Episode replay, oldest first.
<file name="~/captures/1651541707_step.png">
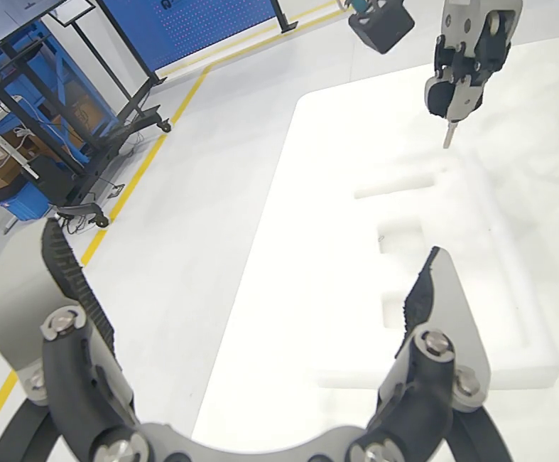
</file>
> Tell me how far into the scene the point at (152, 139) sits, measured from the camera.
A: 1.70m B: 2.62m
B
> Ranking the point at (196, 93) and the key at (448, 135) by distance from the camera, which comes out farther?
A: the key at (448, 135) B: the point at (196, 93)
B
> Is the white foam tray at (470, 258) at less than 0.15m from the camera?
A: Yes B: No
B
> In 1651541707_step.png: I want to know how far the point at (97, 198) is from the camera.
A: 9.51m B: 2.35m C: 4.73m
B
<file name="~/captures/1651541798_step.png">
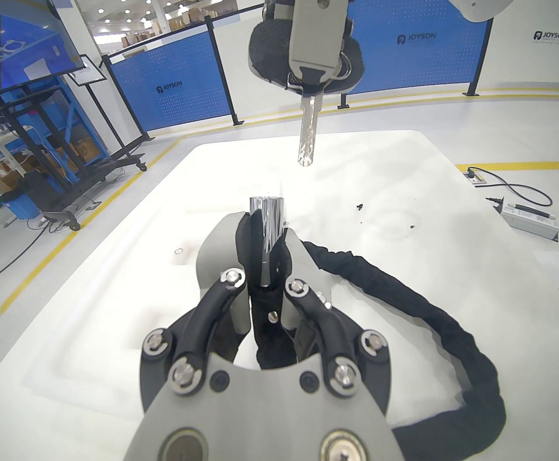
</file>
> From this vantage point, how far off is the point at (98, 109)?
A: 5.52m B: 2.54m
B
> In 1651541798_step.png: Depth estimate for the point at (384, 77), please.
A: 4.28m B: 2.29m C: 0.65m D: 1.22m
B
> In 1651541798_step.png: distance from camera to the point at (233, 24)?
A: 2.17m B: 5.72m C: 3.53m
A
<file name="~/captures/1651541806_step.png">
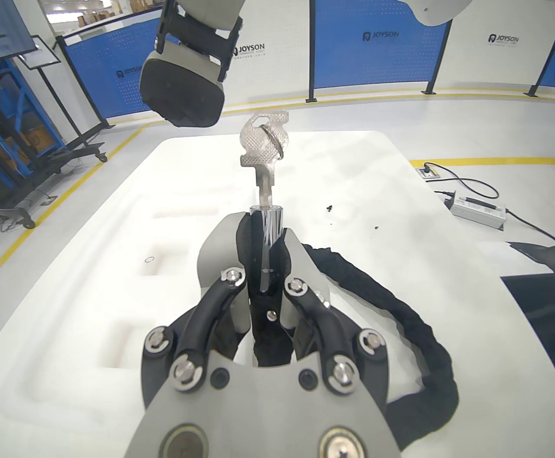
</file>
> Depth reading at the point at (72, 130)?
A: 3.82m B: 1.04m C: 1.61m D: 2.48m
D
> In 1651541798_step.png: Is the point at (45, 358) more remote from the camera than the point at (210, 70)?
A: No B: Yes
A
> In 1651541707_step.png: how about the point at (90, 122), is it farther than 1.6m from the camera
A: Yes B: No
A
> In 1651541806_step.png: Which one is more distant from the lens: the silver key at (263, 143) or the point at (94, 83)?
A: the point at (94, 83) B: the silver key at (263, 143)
A
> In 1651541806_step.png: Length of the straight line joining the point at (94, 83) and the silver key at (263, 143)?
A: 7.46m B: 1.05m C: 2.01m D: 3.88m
D
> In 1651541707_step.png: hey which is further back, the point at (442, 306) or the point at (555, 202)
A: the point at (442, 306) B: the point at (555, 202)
B
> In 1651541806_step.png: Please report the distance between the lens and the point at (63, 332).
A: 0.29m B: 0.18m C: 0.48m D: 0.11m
B
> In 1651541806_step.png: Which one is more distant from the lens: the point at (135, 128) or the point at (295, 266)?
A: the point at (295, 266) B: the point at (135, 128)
B
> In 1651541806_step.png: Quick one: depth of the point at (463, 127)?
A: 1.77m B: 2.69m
A
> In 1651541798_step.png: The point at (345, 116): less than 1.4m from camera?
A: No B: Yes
A
